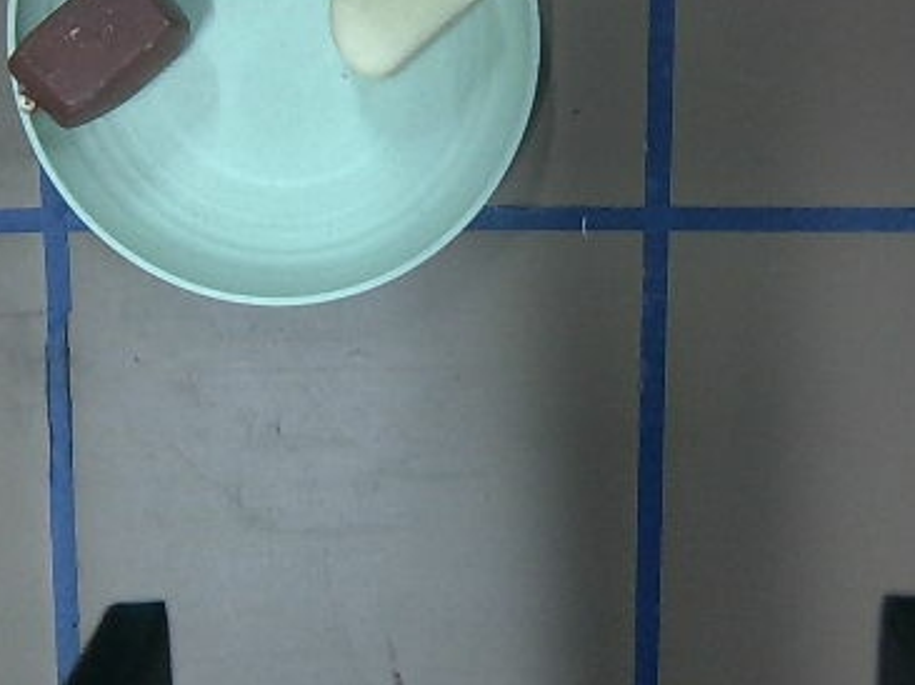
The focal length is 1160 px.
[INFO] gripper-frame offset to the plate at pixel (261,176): left 7.8cm, up 4.0cm and forward 30.3cm
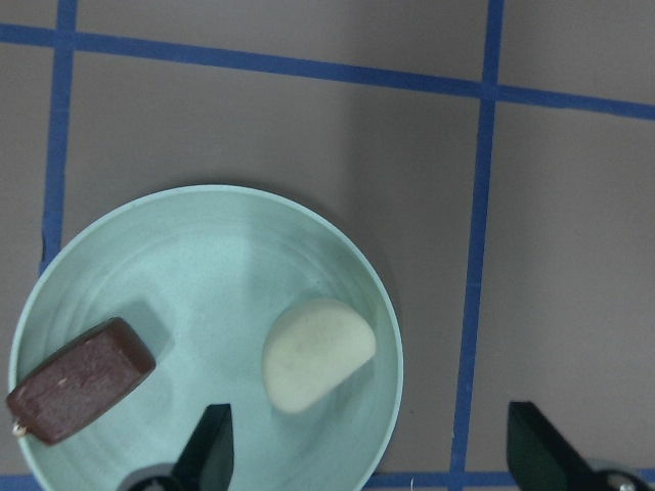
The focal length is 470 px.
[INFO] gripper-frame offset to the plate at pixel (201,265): left 8.4cm, up 3.7cm and forward 10.4cm
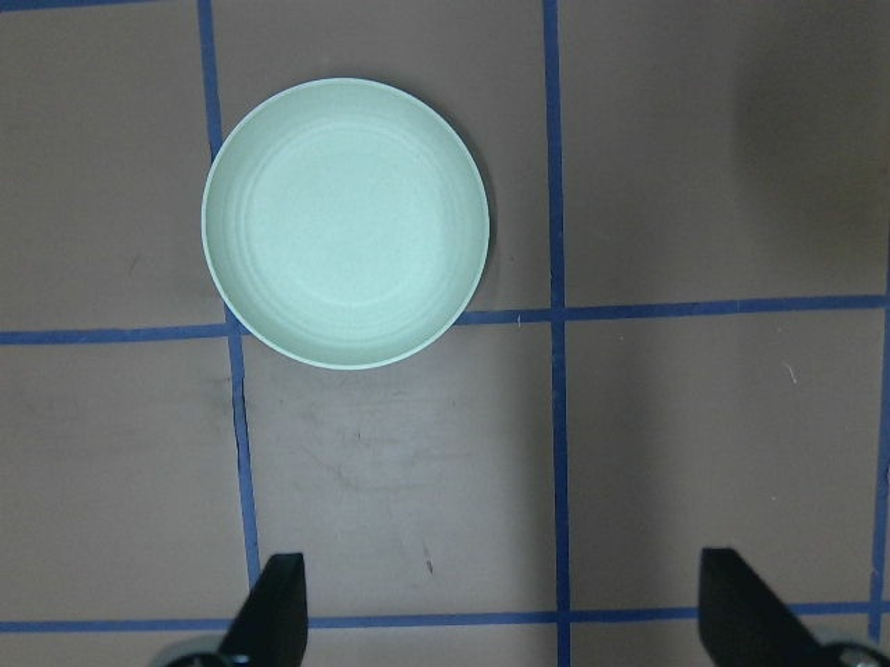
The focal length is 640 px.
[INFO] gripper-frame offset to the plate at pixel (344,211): left 8.8cm, up 11.4cm and forward 31.5cm
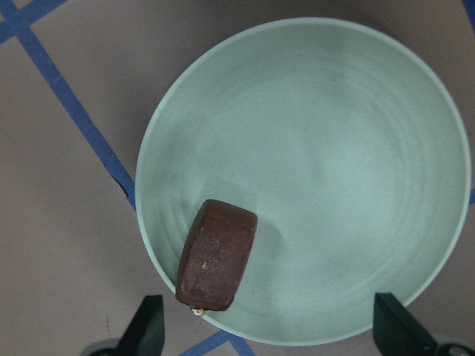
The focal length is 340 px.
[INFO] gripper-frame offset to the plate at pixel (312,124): right 3.3cm, up 8.6cm and forward 6.2cm
